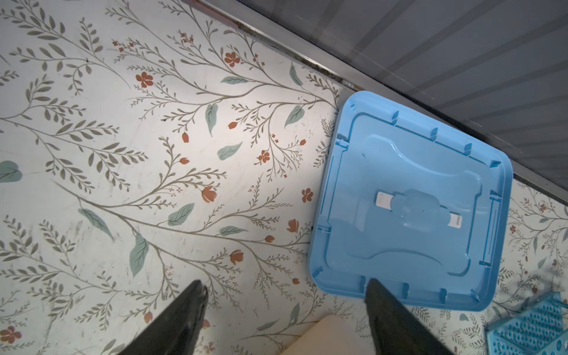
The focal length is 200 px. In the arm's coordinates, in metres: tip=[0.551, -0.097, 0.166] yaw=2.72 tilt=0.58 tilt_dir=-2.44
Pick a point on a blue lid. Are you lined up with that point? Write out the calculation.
Blue lid: at (408, 200)
Going straight down, the gripper lands at: (248, 230)
Gap right in the image ≈ 0.231 m
Gap up in the image ≈ 0.030 m
Image right, in the arm's axes = (cos(yaw), sin(yaw)) = (cos(2.72), sin(2.72)) = (-0.912, 0.409)
Image up, in the arm's axes = (-sin(yaw), cos(yaw)) = (-0.409, -0.912)
Move = gap right · image right + gap up · image up = 0.231 · (-0.912, 0.409) + 0.030 · (-0.409, -0.912) = (-0.223, 0.067) m
Target = tip + move = (0.551, -0.097) + (-0.223, 0.067) = (0.328, -0.030) m
Length of the move = √((-0.223)² + 0.067²) = 0.233 m
Lined up (within 0.02 m)? 0.233 ≥ 0.02, so no
